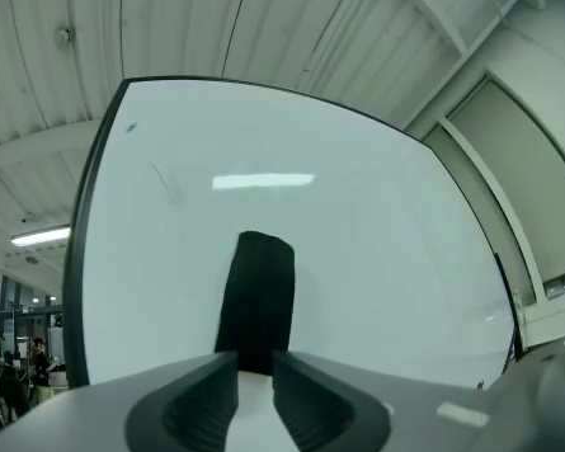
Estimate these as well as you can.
Who is nearer to the camera, pixel (227, 156) or the eraser located at (259, 299)?
1. pixel (227, 156)
2. the eraser located at (259, 299)
2.
Find the distance between pixel (325, 249) and the camera.
1. 37.0cm
2. 66.9cm
3. 20.5cm
3.
Estimate the distance between the camera and pixel (245, 436).
1. 4.8cm
2. 8.7cm
3. 28.8cm
4. 15.8cm
2.
Work out how far pixel (245, 127) is from the camera's viewpoint.
1. 45.5cm
2. 27.1cm
2.
If you stretched a string from the eraser located at (259, 299) straight to pixel (325, 249), how long would it be?
1. 9.9cm
2. 14.5cm
1.
